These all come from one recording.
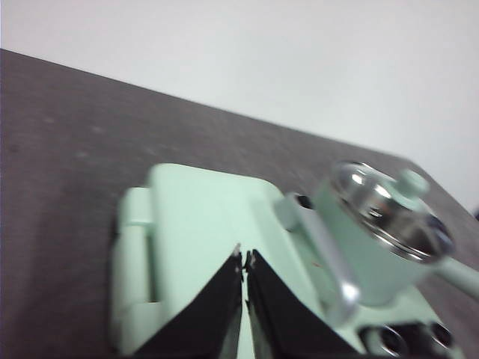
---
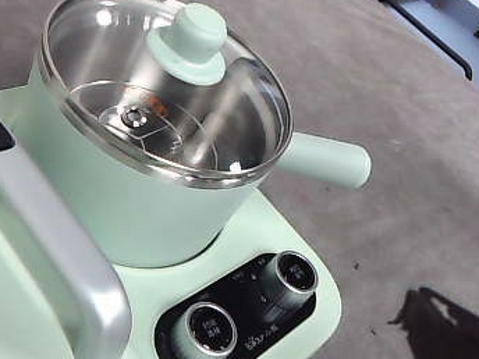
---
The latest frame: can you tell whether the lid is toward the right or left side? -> left
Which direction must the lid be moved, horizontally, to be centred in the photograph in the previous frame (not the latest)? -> left
